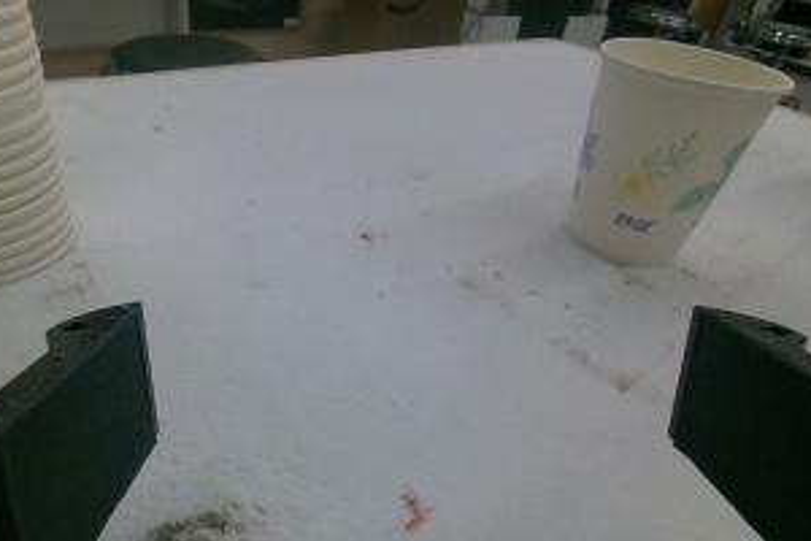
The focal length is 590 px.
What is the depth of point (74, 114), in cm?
32.8
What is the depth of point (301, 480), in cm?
15.1
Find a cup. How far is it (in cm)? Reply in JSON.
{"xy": [687, 98], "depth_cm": 21.2}
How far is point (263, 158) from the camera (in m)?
0.308
